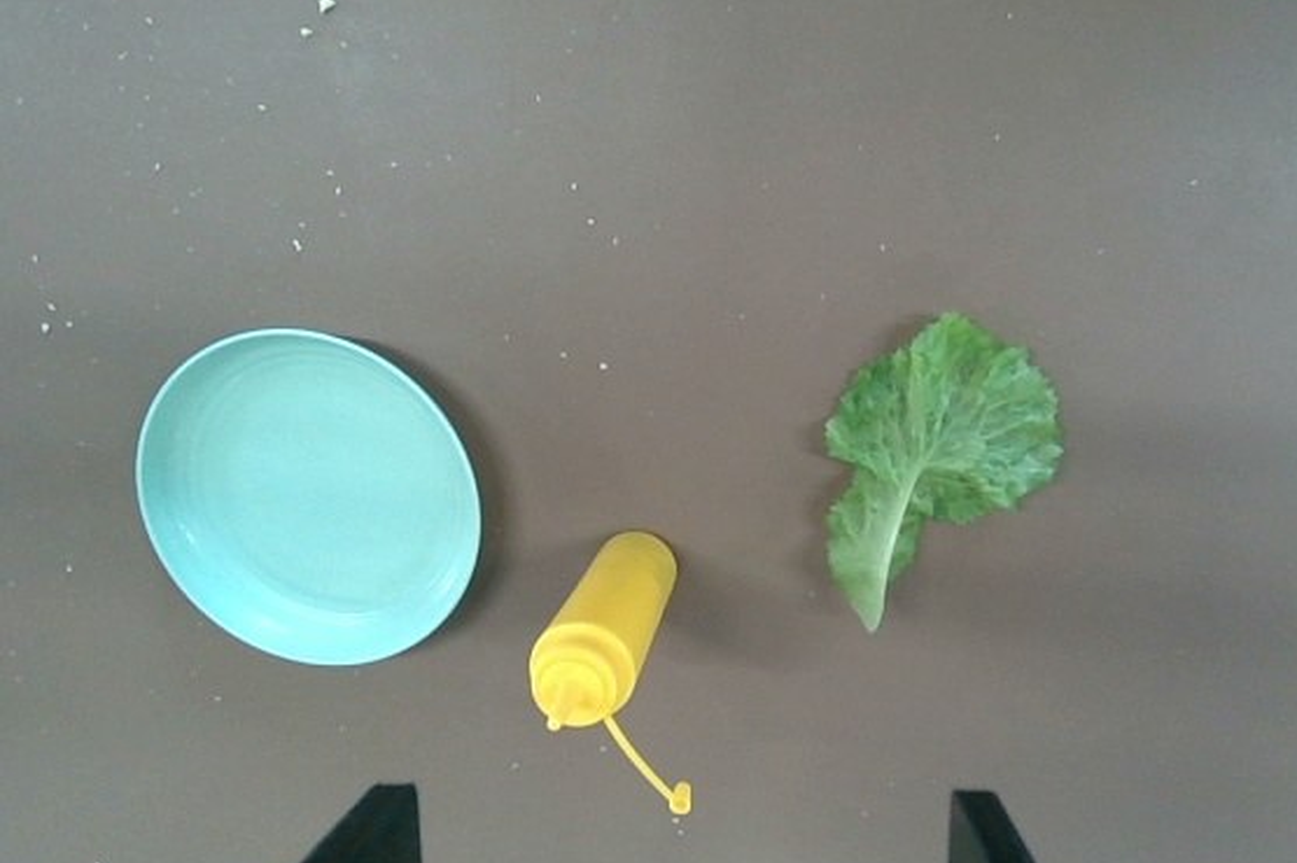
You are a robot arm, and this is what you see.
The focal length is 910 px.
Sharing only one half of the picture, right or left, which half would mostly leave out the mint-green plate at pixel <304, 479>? right
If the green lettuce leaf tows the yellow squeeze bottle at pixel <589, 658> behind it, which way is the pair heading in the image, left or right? right
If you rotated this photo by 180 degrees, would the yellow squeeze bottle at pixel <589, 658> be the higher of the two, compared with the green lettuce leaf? yes
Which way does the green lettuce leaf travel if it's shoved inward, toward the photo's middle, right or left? left
